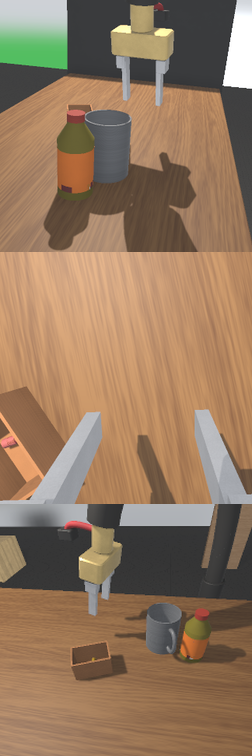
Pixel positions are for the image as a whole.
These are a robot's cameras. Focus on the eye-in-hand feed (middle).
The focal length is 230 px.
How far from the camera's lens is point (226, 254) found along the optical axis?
0.801ft

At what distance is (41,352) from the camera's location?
289 mm

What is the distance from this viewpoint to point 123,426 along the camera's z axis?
11.32 inches

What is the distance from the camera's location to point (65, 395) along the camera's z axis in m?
0.292

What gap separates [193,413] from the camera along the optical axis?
275 millimetres

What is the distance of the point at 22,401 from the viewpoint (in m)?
0.275

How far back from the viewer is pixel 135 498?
29.7 centimetres

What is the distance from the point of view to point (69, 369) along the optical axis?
287 millimetres

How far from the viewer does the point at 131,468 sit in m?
0.293

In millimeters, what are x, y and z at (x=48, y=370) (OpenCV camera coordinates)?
(-88, -11, 290)

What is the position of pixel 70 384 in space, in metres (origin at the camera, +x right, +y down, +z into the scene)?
(-0.063, 0.006, 0.289)

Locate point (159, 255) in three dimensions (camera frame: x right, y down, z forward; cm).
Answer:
(3.8, -14.5, 25.5)
